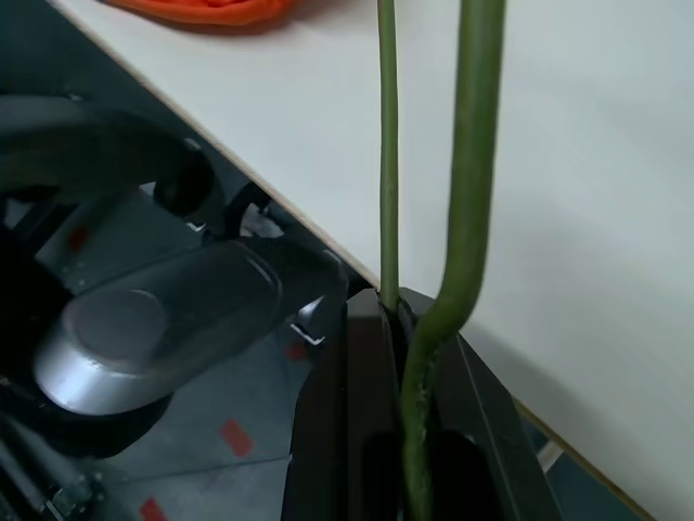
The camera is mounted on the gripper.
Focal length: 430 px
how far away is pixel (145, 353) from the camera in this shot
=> 27.3 cm.
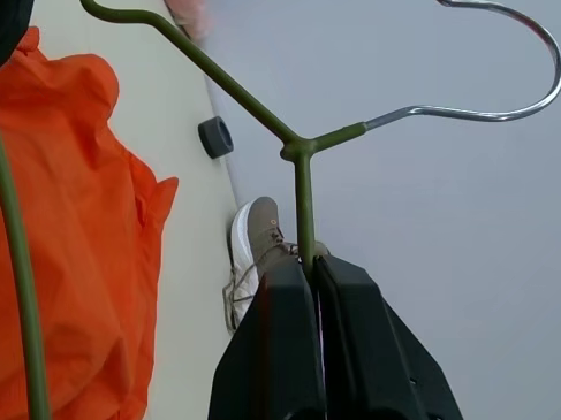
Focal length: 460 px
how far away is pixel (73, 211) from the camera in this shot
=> 26.5 cm.
